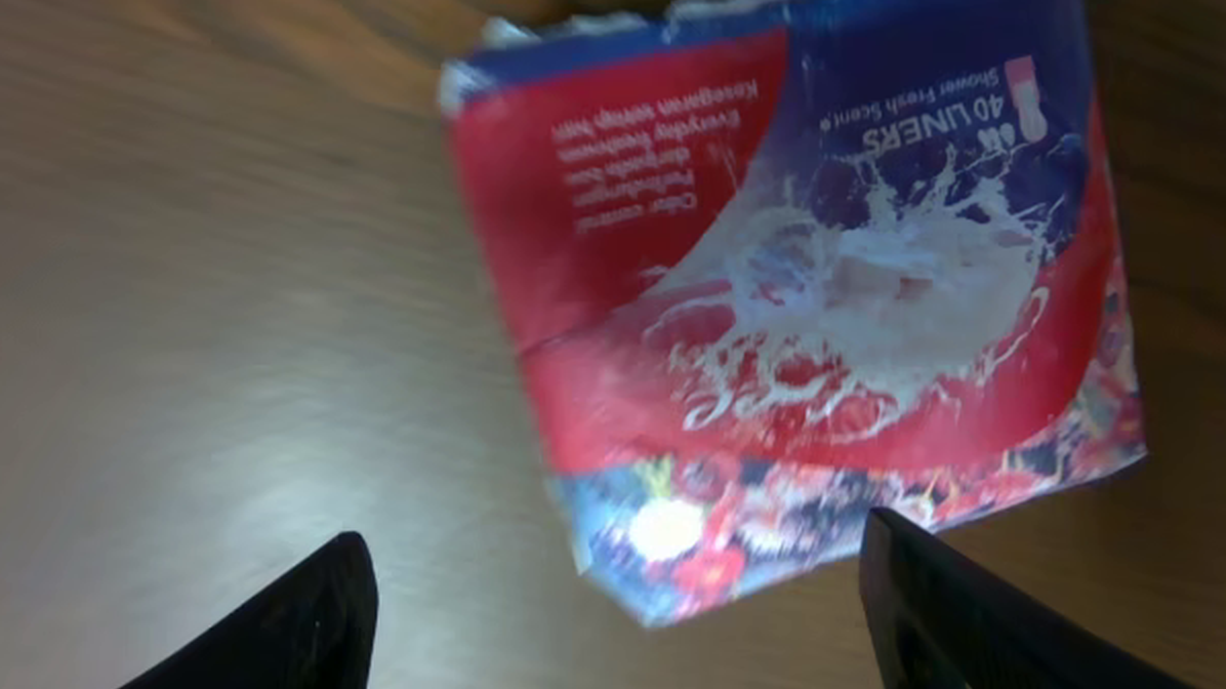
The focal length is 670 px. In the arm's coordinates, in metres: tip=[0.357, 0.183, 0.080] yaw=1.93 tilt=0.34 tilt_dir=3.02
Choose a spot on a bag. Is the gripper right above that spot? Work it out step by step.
Bag: at (784, 177)
Going straight down, the gripper lands at: (547, 421)
Offset right in the picture ≈ 0.043 m
Offset up in the picture ≈ 0.062 m
Picture right, in the arm's axes = (cos(yaw), sin(yaw)) = (cos(1.93), sin(1.93)) = (-0.352, 0.936)
Picture up, in the arm's axes = (-sin(yaw), cos(yaw)) = (-0.936, -0.352)
Move = offset right * picture right + offset up * picture up = 0.043 * (-0.352, 0.936) + 0.062 * (-0.936, -0.352) = (-0.073, 0.018) m
Target = tip + move = (0.357, 0.183) + (-0.073, 0.018) = (0.284, 0.201) m
Distance to move = sqrt((-0.073)^2 + 0.018^2) = 0.075 m
Lined up (within 0.02 m)? 0.075 >= 0.02, so no
